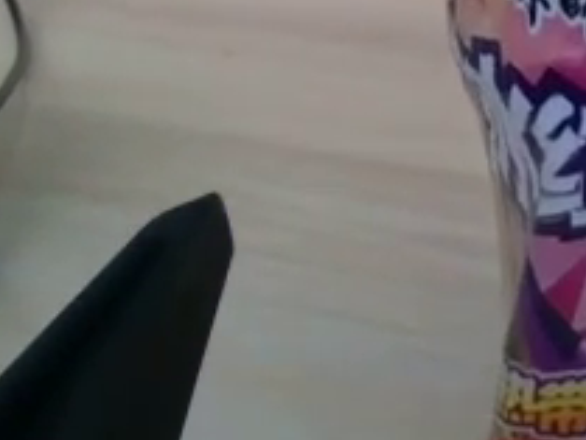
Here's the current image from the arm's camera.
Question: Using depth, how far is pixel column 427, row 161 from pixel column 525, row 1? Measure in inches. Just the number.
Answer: 9.4

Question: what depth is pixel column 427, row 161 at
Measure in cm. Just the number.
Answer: 33.3

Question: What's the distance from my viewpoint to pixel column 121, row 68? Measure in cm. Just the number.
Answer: 44.0

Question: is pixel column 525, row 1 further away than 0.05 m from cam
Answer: Yes.

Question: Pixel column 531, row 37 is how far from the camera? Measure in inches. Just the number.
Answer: 3.8

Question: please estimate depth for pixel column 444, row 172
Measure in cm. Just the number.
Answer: 32.6

